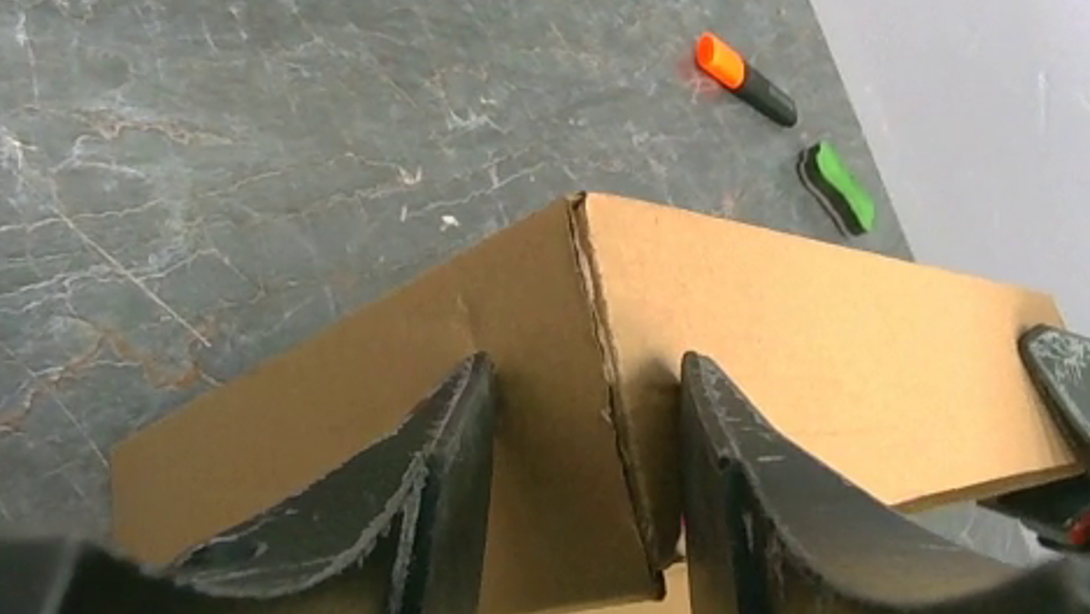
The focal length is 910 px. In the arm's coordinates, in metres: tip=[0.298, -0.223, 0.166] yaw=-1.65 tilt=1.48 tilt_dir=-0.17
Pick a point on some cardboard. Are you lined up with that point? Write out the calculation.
Cardboard: pixel (886, 363)
Spot straight below the gripper: (586, 381)
Gap right in the image: about 0.089 m
Gap up in the image: about 0.031 m
Image right, in the arm's axes = (cos(yaw), sin(yaw)) = (cos(-1.65), sin(-1.65)) = (-0.079, -0.997)
Image up, in the arm's axes = (-sin(yaw), cos(yaw)) = (0.997, -0.079)
Move = gap right * image right + gap up * image up = 0.089 * (-0.079, -0.997) + 0.031 * (0.997, -0.079) = (0.024, -0.091) m
Target = tip + move = (0.298, -0.223) + (0.024, -0.091) = (0.322, -0.314) m
Length of the move = sqrt(0.024^2 + (-0.091)^2) = 0.094 m
Lined up (within 0.02 m)? 0.094 >= 0.02, so no
